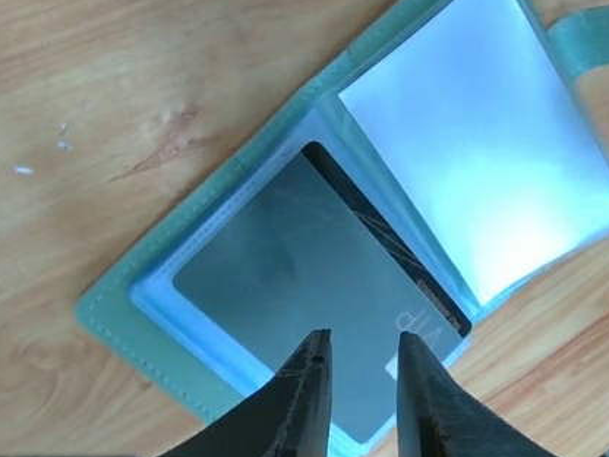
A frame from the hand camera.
Which of the spot at 293,169 and the spot at 567,245 is the camera farther from? -> That would be the spot at 567,245.
Which of the spot at 549,440 and the spot at 375,101 is the camera farther from? -> That would be the spot at 549,440.
Quick one: depth of the spot at 293,201? Answer in millimetres. -> Around 174 millimeters.
distance from camera to the spot at 179,147? Answer in millimetres. -> About 170 millimeters from the camera.
